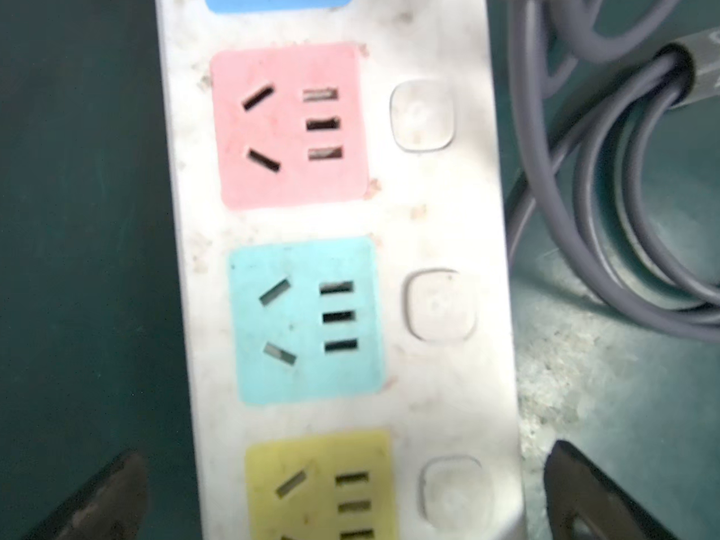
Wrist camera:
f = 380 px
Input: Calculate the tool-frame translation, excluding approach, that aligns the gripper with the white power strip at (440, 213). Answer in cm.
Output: right by 2.5 cm / up by 5.7 cm
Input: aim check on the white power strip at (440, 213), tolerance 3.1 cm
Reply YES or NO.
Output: NO
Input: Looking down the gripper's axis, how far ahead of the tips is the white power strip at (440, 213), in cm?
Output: 2.0 cm
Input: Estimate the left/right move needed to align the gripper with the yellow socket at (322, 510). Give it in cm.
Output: left by 0.2 cm
